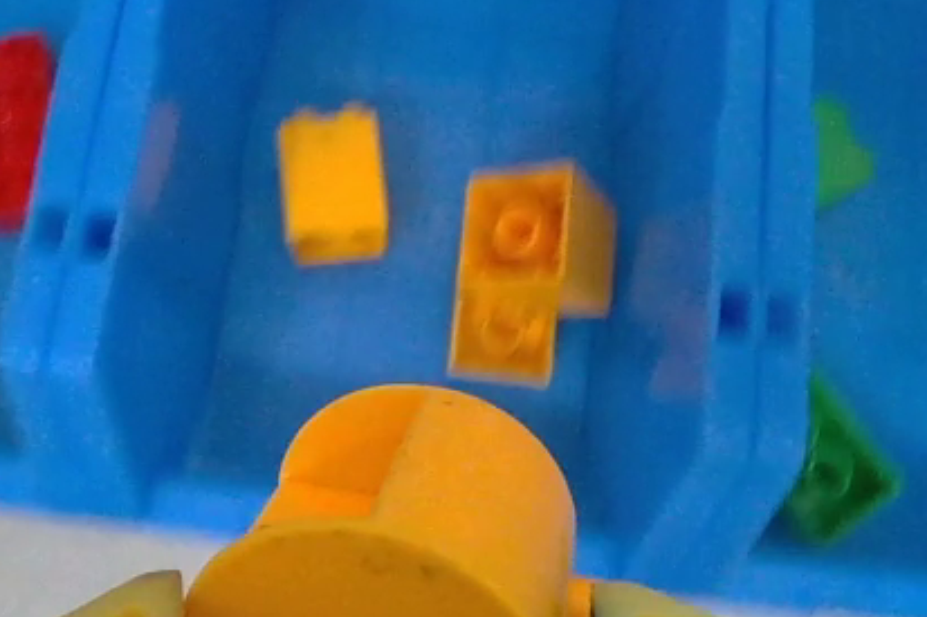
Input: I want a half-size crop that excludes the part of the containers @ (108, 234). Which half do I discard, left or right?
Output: left
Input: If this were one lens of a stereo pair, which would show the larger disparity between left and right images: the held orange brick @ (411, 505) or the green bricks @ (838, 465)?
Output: the held orange brick
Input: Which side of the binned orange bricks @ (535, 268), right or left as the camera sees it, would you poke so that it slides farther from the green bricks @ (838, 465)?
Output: right
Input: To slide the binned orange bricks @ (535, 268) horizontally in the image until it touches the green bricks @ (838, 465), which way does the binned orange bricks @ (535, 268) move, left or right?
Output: right
